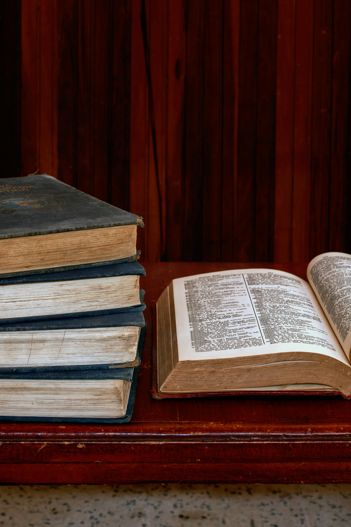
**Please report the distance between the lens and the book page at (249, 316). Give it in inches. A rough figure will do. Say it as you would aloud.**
Thirty-two inches

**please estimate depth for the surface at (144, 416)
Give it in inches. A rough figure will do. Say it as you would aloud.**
Twenty-eight inches

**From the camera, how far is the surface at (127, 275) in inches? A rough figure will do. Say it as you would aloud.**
Twenty-eight inches

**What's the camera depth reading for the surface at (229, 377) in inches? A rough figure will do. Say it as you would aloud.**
Twenty-nine inches

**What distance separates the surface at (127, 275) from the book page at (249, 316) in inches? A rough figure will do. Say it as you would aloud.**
Seven inches

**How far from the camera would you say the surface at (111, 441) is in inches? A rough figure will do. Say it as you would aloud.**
Twenty-seven inches

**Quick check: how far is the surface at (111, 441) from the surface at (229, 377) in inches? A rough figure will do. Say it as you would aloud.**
Five inches

